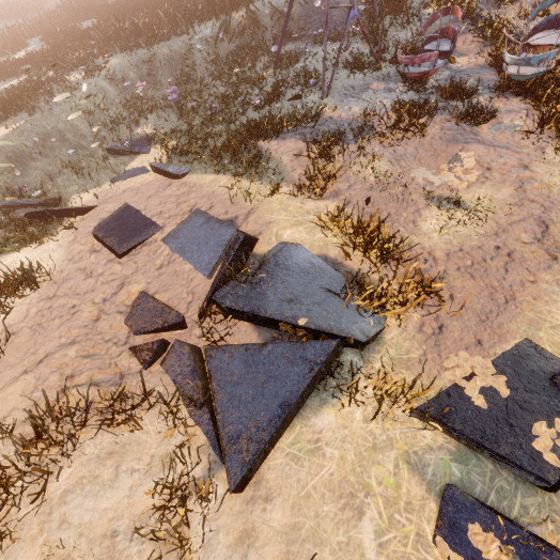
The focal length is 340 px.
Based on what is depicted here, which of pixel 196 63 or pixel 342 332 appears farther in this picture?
pixel 196 63

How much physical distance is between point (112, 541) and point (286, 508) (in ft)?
5.82

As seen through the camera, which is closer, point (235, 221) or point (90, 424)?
point (90, 424)

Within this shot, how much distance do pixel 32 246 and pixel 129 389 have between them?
5015mm

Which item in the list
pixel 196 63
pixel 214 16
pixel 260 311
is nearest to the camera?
pixel 260 311

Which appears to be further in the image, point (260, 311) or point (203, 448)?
point (260, 311)

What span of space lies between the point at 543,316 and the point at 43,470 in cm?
613

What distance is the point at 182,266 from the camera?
620cm

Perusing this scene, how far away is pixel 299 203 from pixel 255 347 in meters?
3.46

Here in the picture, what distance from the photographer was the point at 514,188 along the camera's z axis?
19.7 feet

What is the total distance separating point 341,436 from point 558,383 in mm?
2399

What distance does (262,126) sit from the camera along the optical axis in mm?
8510

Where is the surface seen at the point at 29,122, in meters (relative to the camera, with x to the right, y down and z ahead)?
(-7.55, -4.75, 9.95)

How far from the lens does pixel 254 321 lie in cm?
488

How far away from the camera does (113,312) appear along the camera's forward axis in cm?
578

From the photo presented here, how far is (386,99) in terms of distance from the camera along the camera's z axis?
30.9 feet

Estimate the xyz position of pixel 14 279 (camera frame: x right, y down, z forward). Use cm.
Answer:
(-507, -2, 639)

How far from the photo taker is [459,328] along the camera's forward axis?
4502 mm

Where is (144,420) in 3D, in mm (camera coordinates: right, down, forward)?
(-1727, 1784, 4372)

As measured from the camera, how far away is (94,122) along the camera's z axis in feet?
36.2

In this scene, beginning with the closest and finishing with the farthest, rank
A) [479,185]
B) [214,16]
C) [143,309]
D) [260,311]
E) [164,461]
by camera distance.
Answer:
[164,461]
[260,311]
[143,309]
[479,185]
[214,16]

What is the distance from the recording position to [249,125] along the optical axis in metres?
8.89

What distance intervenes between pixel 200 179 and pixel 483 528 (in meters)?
7.75
